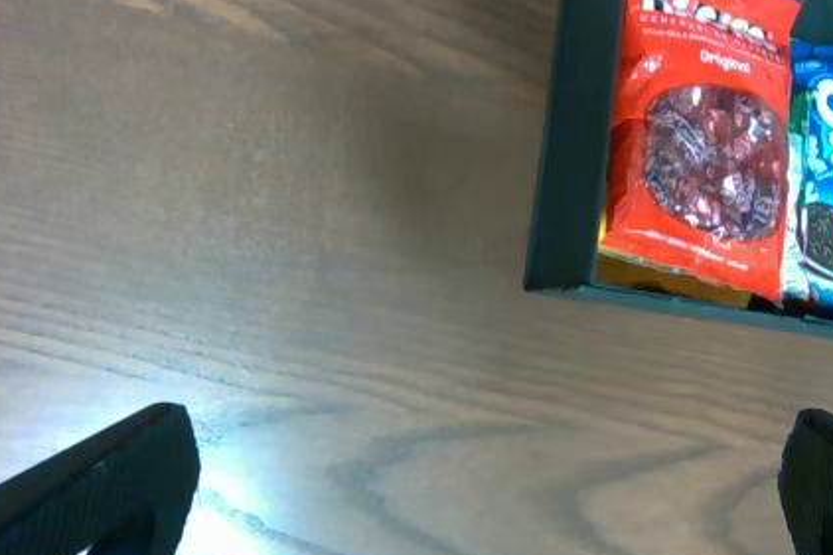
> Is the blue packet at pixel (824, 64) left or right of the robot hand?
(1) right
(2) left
1
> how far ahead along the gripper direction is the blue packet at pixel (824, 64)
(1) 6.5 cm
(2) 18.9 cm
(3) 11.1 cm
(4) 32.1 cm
4
